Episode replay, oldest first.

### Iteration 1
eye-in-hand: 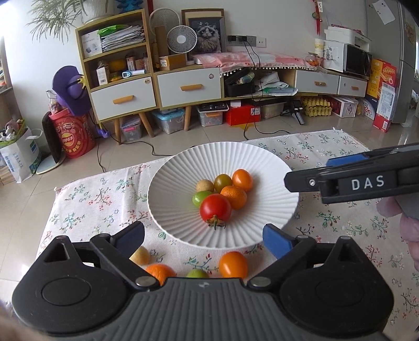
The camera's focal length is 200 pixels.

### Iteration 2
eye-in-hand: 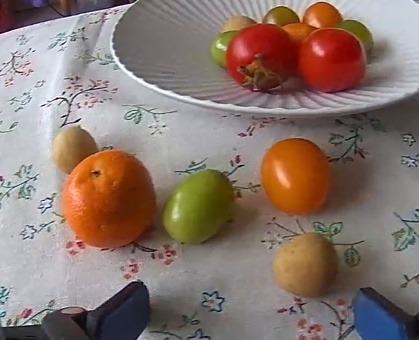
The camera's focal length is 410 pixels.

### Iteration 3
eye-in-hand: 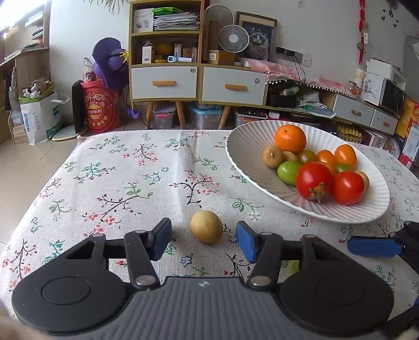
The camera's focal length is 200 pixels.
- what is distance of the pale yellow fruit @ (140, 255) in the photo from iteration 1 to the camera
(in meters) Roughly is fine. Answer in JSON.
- {"value_m": 0.22}
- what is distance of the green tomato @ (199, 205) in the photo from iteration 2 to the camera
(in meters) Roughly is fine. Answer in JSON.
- {"value_m": 0.17}
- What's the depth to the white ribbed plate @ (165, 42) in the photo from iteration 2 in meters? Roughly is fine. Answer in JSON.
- {"value_m": 0.26}
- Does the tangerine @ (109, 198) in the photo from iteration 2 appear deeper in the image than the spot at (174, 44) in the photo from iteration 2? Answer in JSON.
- {"value": false}
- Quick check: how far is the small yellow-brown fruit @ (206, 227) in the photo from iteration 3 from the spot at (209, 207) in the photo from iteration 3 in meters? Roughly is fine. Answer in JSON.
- {"value_m": 0.04}
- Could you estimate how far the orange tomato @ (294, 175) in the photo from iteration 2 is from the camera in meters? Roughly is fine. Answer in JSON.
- {"value_m": 0.17}
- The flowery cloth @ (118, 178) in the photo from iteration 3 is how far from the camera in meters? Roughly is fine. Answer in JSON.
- {"value_m": 0.22}
